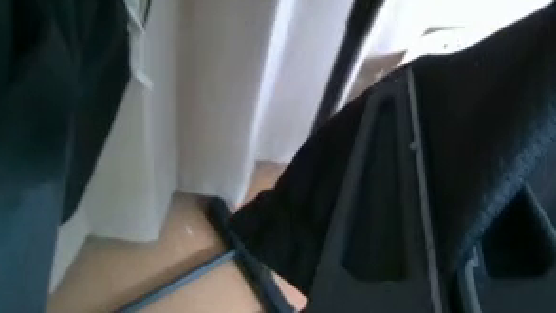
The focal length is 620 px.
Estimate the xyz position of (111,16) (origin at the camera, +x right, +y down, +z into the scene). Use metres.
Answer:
(-0.090, -0.078, 0.355)

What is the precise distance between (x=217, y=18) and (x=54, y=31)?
23.87 inches

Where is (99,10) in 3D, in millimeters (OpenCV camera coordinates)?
(-90, -76, 333)

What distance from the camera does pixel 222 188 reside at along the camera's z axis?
1.272m

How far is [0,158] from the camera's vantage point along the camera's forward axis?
24.9 cm

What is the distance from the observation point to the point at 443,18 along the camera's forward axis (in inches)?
41.55

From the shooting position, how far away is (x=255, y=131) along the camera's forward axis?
110.8cm

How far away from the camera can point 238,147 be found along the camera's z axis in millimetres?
1143

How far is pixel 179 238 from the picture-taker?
51.05 inches

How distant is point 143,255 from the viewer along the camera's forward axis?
1.266 metres

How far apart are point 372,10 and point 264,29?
12.04 inches

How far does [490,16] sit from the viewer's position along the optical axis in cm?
107.9

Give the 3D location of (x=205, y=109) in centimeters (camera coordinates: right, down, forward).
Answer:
(-11.3, -7.9, 103.6)

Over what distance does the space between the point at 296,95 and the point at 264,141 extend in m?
0.112

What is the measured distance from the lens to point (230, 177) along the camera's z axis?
4.042 ft
